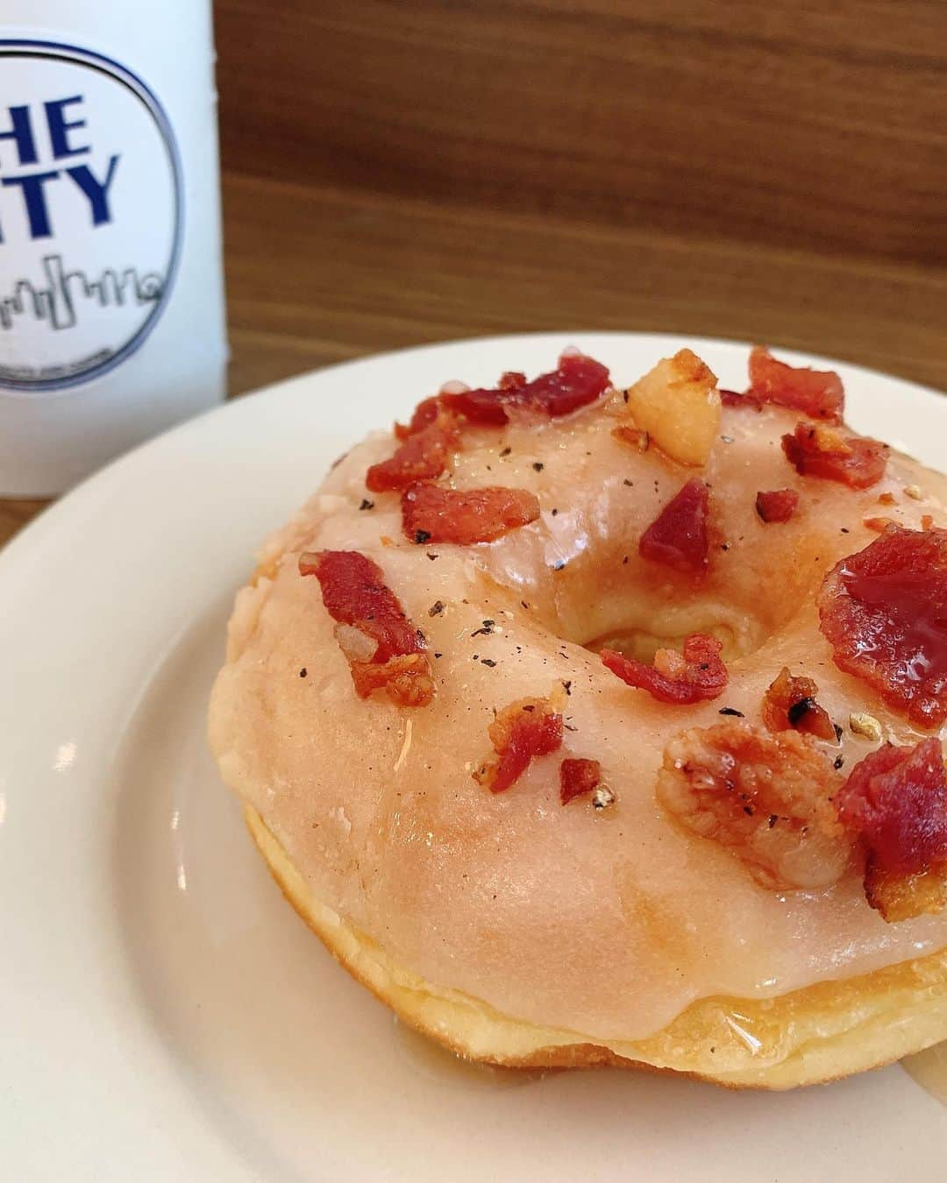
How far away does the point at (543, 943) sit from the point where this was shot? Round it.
about 17 cm
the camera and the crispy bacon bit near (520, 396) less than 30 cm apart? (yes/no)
yes
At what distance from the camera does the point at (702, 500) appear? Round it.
about 20 cm
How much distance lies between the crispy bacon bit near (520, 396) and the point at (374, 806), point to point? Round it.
about 6 cm
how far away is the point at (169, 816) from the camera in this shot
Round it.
about 20 cm
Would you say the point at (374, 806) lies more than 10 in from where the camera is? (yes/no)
no
